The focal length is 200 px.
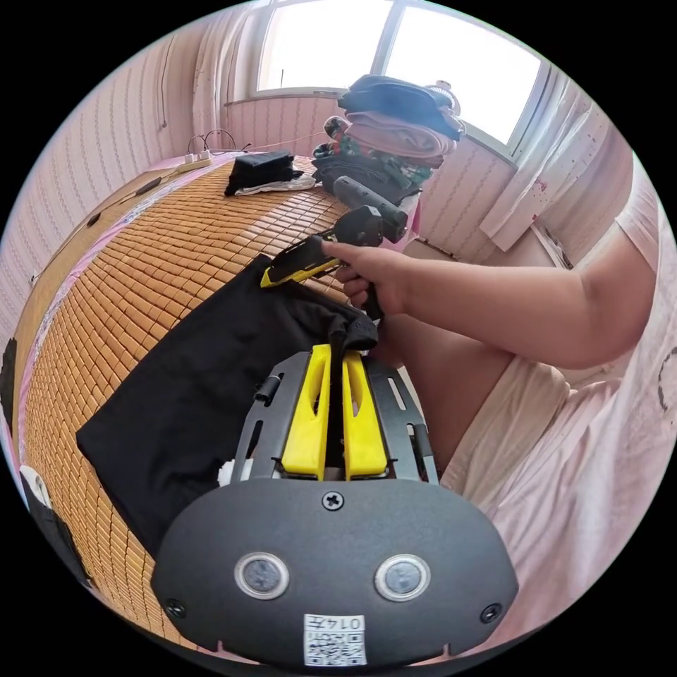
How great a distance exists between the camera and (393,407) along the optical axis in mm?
79

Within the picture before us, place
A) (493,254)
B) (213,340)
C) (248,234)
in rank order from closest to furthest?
(213,340), (248,234), (493,254)

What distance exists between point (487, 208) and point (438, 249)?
0.565m

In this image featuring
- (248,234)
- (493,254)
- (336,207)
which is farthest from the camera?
(493,254)

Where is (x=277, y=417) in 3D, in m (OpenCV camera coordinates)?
(-0.025, 0.028, 0.073)

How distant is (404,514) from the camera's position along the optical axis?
0.040 meters

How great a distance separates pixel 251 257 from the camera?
359 millimetres

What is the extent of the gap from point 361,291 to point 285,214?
373 millimetres

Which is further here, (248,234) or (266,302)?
(248,234)

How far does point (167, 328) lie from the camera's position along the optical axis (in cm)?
26.6

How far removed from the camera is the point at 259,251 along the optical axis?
0.368 metres

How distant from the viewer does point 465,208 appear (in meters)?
1.033

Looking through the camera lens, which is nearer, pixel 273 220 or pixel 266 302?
pixel 266 302

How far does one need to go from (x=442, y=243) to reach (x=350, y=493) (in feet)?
5.947

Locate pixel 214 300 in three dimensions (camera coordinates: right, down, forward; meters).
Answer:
(-0.208, -0.075, 0.285)

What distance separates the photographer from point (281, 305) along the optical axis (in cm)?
29.8

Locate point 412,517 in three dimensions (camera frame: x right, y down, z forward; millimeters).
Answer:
(19, 46, 39)

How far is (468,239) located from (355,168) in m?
1.285

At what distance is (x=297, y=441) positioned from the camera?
0.066 metres

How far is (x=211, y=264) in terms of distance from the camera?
1.111 feet

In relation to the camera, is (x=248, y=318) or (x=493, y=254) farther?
(x=493, y=254)

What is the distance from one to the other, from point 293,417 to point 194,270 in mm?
421

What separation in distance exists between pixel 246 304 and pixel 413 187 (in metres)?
0.637
